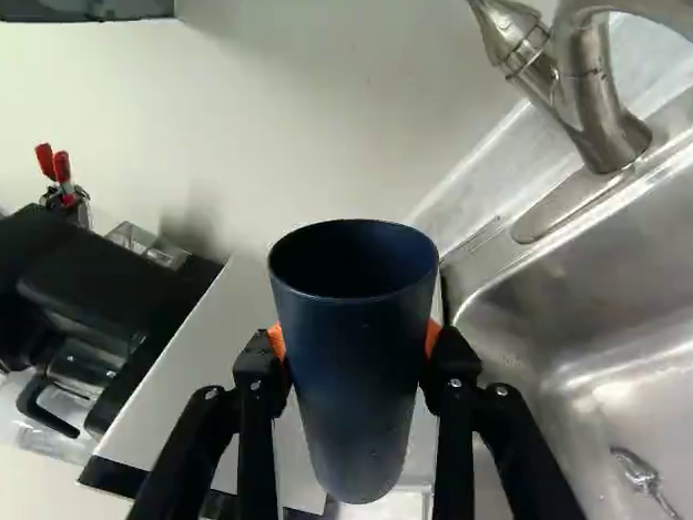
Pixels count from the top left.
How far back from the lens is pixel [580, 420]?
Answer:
34.0 cm
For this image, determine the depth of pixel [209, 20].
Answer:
34.7 cm
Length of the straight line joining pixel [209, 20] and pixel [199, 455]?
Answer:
47.0 cm
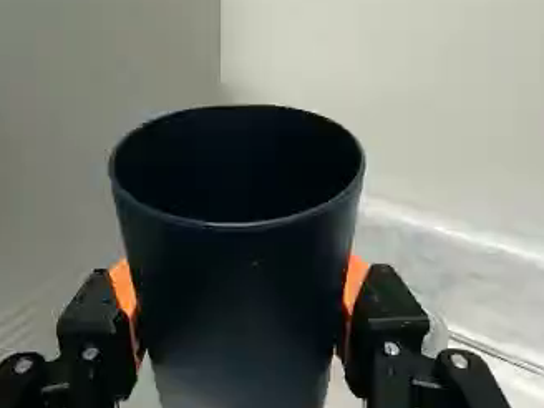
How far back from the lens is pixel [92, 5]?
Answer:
22.1 cm
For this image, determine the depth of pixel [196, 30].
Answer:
31.1 cm
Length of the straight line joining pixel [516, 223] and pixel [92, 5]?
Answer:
37.2 cm
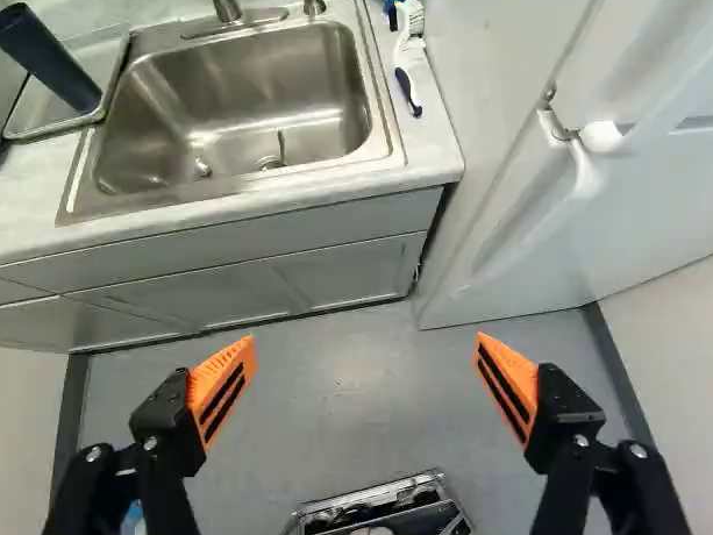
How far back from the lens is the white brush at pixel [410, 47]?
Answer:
56.1 cm
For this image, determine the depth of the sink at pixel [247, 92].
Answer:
75.6 cm
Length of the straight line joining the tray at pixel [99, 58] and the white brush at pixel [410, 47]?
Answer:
72.6 cm
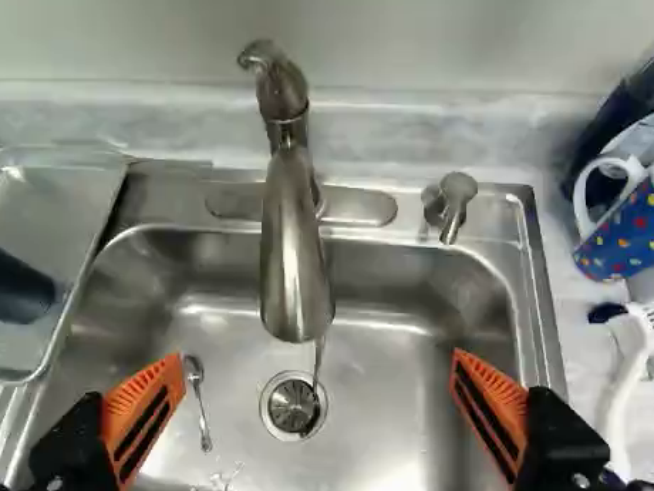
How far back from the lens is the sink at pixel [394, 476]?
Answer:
48.1 cm
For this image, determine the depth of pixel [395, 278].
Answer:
50.9 cm
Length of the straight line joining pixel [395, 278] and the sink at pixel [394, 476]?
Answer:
29.7 cm
